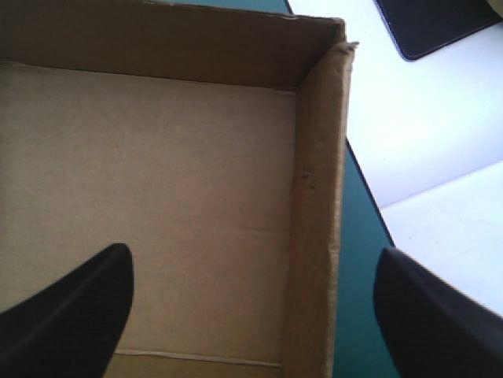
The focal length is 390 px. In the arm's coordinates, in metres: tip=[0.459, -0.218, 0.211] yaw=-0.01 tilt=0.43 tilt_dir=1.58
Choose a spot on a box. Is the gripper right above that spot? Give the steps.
Box: pixel (175, 131)
Spot straight below the gripper: (253, 231)
Error right in the picture ≈ -0.055 m
Error up in the picture ≈ 0.066 m
Picture right, in the arm's axes = (cos(yaw), sin(yaw)) = (cos(-0.01), sin(-0.01)) = (1.000, -0.010)
Picture up, in the arm's axes = (-sin(yaw), cos(yaw)) = (0.010, 1.000)
Move = error right × picture right + error up × picture up = -0.055 × (1.000, -0.010) + 0.066 × (0.010, 1.000) = (-0.054, 0.067) m
New position = tip + move = (0.459, -0.218) + (-0.054, 0.067) = (0.405, -0.151) m
Length of the move = √((-0.054)² + 0.067²) = 0.086 m
Lined up (within 0.02 m)? 0.086 ≥ 0.02, so no
